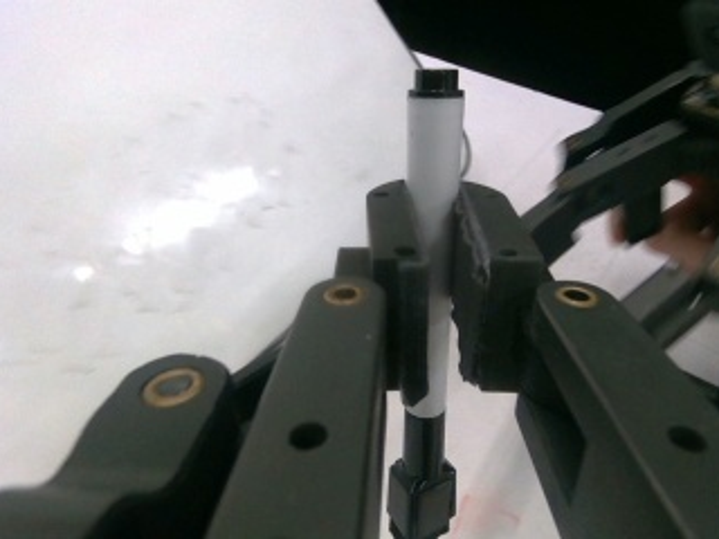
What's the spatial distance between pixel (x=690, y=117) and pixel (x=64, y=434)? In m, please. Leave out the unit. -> 0.248
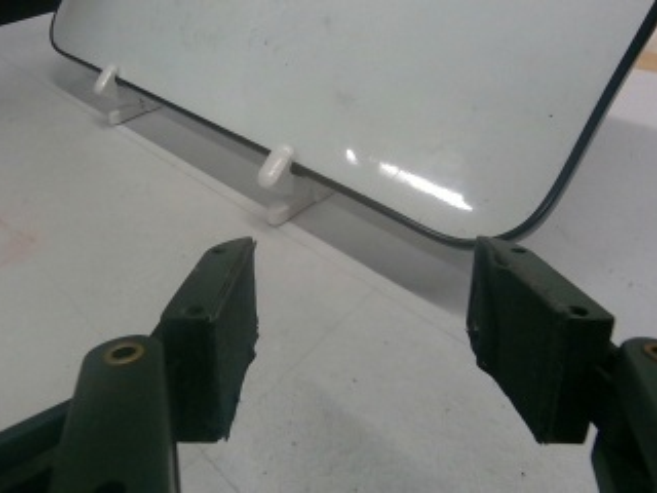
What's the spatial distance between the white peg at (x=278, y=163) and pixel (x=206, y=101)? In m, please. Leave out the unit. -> 0.073
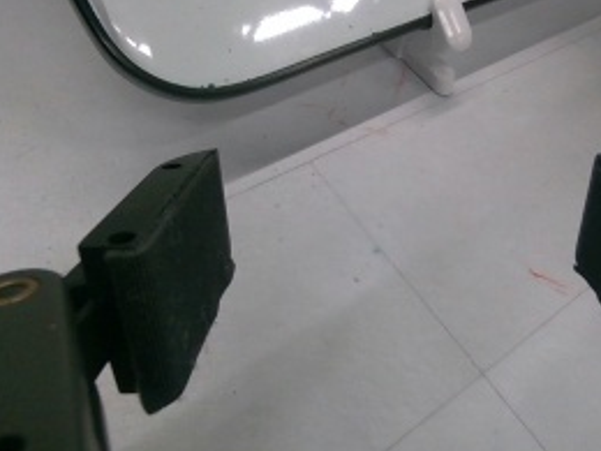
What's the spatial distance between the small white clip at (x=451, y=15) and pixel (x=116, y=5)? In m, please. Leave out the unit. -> 0.112
